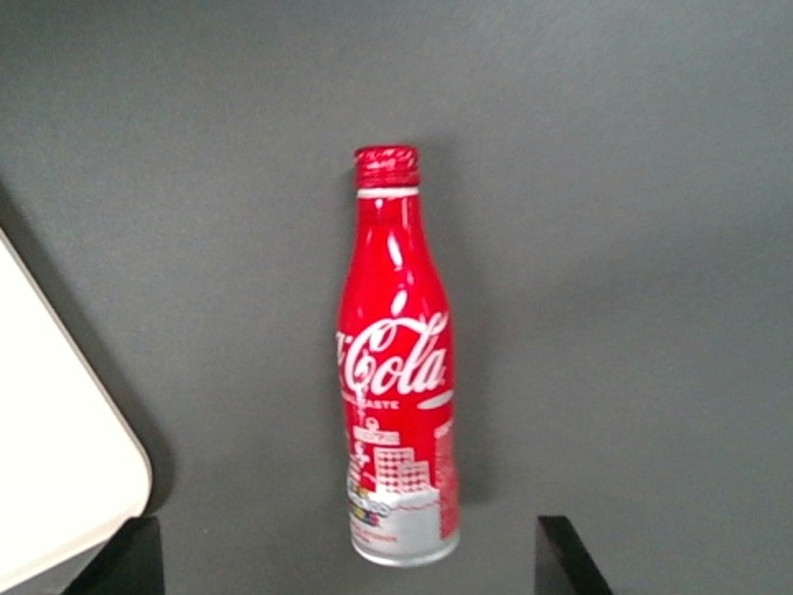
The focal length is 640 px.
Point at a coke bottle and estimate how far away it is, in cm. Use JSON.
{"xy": [394, 322], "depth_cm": 26.5}
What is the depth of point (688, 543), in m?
0.336
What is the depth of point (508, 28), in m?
0.287
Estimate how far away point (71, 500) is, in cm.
33.6
